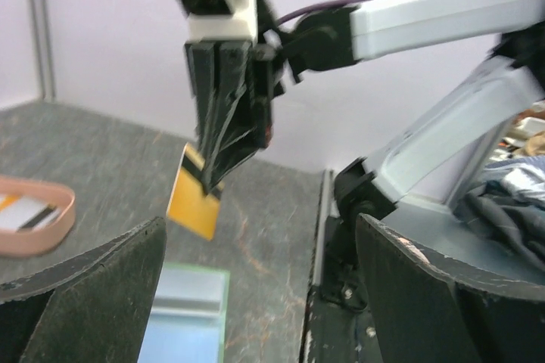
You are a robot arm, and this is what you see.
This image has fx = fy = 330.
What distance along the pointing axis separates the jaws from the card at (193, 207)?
about 65 mm
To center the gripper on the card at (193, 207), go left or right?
left
